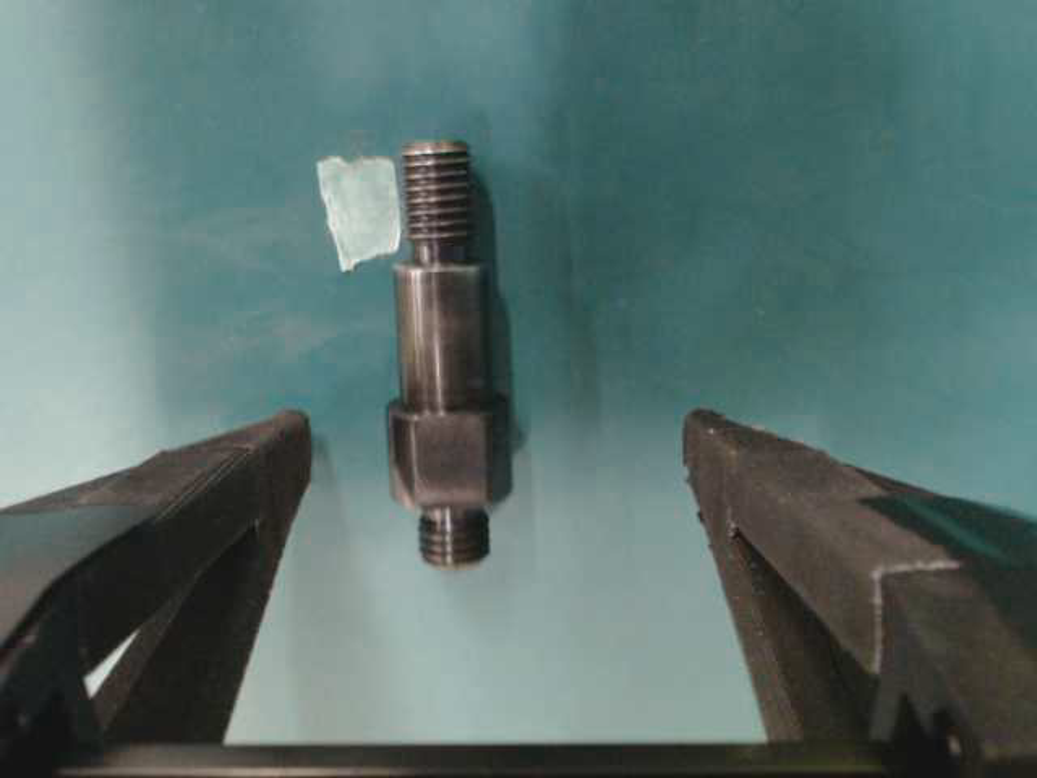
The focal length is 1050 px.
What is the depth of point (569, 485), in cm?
16.9
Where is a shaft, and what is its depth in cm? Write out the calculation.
Position in the image: (441, 347)
Edges: (449, 141), (449, 568)
Span in the image = 568 − 141 = 427 px
True span ≈ 6.2 cm
Depth = focal length × true span ÷ span in the image = 1050 × 6.2 ÷ 427 = 15.2 cm
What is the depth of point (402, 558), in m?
0.169
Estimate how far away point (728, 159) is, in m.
0.157
